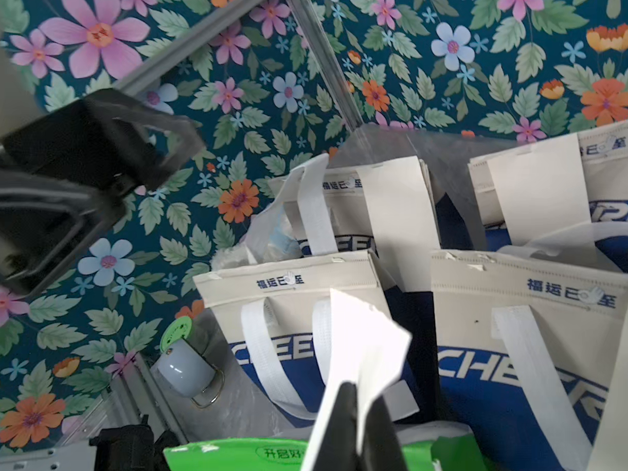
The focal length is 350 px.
Question: What's the distance to the spot at column 449, row 134 from the camera position?
Answer: ~72.0 cm

Question: What's the distance to the spot at column 251, row 171 from the camera position?
Answer: ~82.8 cm

Question: What's the distance to the spot at column 257, row 343 from the camera position?
Answer: ~35.3 cm

Question: What's the distance to the spot at column 444, row 367 from the camera position?
Answer: ~29.8 cm

